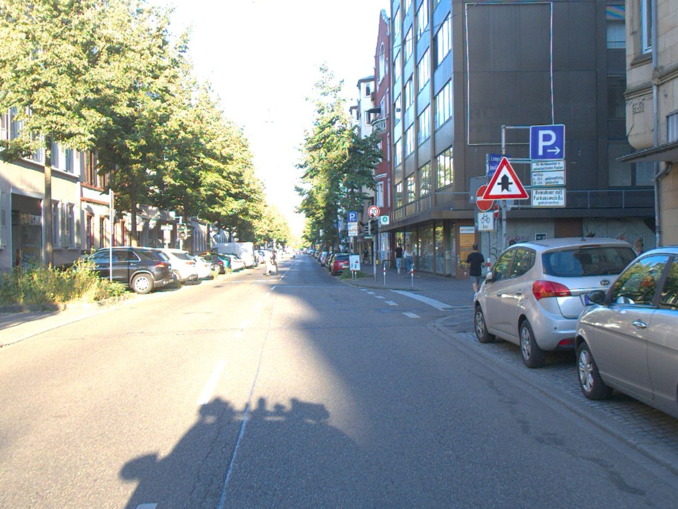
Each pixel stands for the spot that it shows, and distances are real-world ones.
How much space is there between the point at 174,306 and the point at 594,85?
23.9 meters

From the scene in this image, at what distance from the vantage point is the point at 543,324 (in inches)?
370

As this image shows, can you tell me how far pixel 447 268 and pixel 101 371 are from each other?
99.9 feet

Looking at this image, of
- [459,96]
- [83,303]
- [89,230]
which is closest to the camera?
[83,303]

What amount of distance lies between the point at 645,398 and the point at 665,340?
1.16m

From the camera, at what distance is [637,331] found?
6.36 metres

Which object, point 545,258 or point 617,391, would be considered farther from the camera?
point 545,258

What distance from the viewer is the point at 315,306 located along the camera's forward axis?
2019 cm

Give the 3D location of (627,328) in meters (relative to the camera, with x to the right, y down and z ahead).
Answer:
(2.55, 0.62, 6.62)

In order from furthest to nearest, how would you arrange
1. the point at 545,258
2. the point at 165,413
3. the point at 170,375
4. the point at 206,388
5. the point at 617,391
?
the point at 545,258 → the point at 170,375 → the point at 206,388 → the point at 617,391 → the point at 165,413

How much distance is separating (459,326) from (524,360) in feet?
14.2

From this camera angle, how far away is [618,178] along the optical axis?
127ft

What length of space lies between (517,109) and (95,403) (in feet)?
101

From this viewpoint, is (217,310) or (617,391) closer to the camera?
(617,391)

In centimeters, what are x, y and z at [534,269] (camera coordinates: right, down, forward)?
(259, 19, 989)

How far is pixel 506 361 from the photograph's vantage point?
1037cm

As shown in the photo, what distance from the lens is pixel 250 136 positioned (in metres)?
49.0

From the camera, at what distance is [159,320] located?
1653 cm

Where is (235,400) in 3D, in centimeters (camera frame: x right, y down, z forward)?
(-105, 141, 744)

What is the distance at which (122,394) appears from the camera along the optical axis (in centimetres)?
787

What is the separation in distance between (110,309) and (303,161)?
90.6 ft

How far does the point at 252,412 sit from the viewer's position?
271 inches

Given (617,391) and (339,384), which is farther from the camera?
(339,384)
